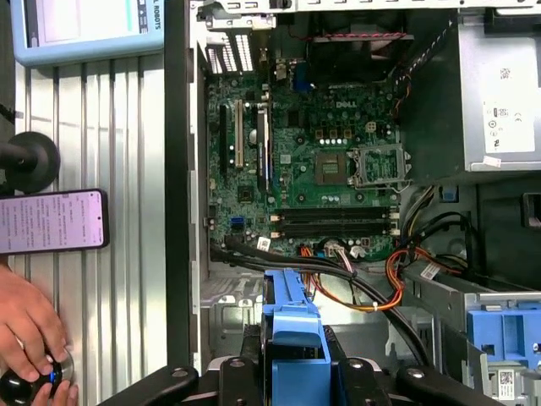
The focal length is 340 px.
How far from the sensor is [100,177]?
0.453 meters

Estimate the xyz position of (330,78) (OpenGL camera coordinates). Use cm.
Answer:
(6.6, 14.3, -37.1)

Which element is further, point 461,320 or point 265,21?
point 265,21

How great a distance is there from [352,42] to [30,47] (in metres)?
0.414

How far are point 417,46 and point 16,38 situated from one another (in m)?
0.496

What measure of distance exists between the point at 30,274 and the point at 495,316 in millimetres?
547

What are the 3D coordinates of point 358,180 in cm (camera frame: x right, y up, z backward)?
(11.2, 3.3, -42.6)

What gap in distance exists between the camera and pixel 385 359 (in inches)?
17.23

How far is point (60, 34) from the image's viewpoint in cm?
43.3

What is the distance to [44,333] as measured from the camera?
41.4cm

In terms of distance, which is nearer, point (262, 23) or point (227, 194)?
point (262, 23)

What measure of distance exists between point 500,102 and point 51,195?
1.715 ft

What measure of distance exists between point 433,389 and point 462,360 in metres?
0.222

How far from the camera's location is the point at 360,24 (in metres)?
0.292

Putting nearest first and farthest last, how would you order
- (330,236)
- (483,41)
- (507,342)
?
(507,342) < (483,41) < (330,236)

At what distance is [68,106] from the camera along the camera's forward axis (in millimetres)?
459

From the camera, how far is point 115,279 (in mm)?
454

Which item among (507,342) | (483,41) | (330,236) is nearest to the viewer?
(507,342)

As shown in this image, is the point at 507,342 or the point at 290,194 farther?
the point at 290,194

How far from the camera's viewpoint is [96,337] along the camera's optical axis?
447 millimetres

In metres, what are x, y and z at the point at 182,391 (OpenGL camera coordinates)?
(-0.026, -0.053, -0.096)

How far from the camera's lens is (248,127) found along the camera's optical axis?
17.05 inches

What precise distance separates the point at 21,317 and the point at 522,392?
20.68 inches
